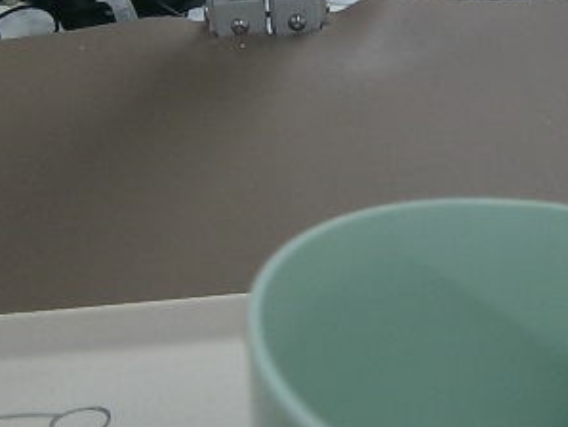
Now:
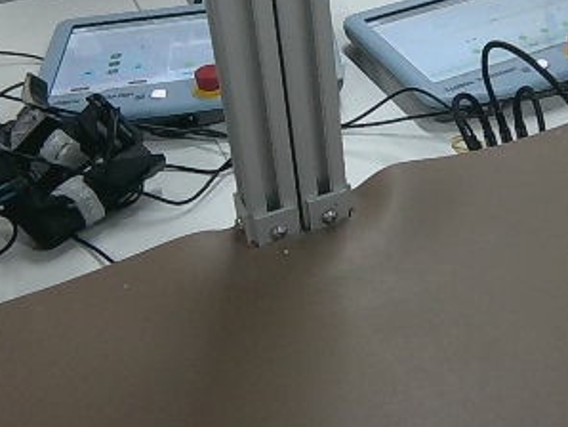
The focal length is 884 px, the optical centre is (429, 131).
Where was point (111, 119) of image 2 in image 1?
out of view
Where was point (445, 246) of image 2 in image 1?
[403, 71]
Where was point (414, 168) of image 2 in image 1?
[410, 3]
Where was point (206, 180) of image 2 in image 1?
hidden
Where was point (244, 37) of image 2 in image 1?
out of view
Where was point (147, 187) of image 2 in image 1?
hidden
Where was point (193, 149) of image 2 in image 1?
out of view
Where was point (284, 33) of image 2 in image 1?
out of view
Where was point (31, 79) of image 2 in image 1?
out of view
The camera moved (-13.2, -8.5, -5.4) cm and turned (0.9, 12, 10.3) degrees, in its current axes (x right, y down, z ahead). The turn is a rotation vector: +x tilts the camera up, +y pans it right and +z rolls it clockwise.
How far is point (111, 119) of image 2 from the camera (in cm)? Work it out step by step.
In image 1: out of view, so can't triangulate
Estimated depth ≈ 74.8 cm
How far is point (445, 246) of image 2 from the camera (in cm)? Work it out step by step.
In image 1: (403, 71)
Lens distortion: small
Without the rotation = (403, 71) rotated by (-0.9, -12, -10.3) degrees = (205, 106)
Parallax in x = 205 - 445 = -240 px
Pixels from centre = 205 - 429 = -224 px
Depth = (focal length × move right - pixels from centre × move ahead) / parallax = (884 × (-13.2) - (-224) × (-5.4)) / (-240) = (-11668.8 - 1209.6) / (-240) = -12878.4 / (-240) = 53.7 cm
